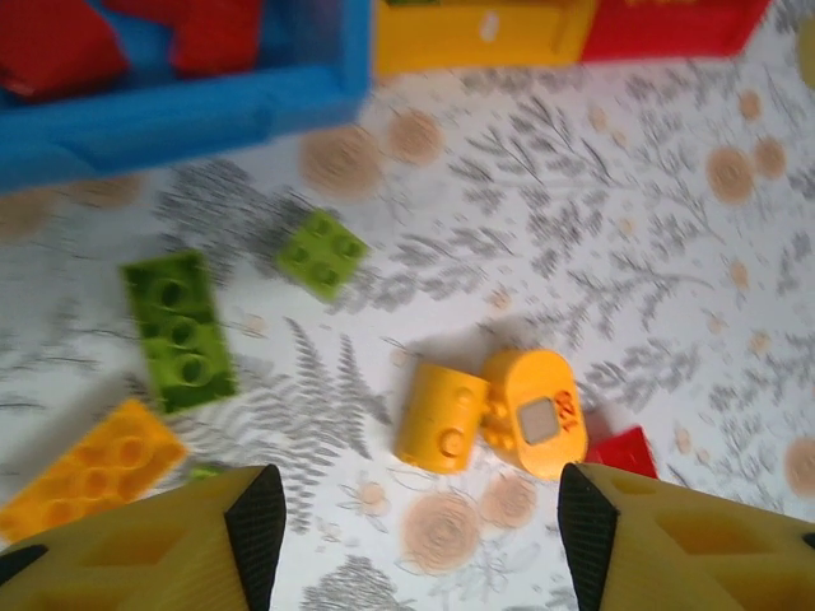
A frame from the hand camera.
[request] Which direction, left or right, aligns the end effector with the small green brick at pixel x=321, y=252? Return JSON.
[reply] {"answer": "left"}
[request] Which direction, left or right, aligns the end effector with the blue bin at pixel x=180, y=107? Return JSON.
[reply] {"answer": "left"}
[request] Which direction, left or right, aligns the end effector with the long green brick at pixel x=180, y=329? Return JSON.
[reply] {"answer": "left"}
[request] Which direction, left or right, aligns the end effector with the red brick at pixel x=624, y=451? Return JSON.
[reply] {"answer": "right"}
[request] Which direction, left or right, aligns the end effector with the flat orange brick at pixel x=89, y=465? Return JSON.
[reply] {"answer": "left"}
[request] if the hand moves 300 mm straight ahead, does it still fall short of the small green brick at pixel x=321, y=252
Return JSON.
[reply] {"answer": false}
